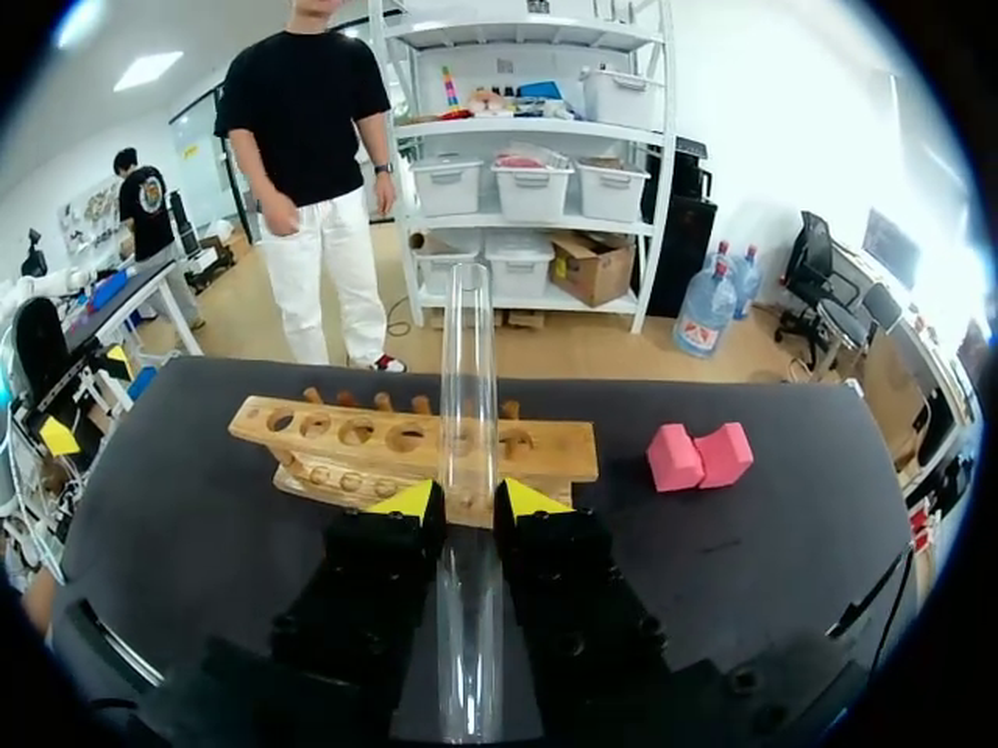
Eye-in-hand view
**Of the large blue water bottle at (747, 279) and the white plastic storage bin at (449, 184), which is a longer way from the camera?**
the large blue water bottle

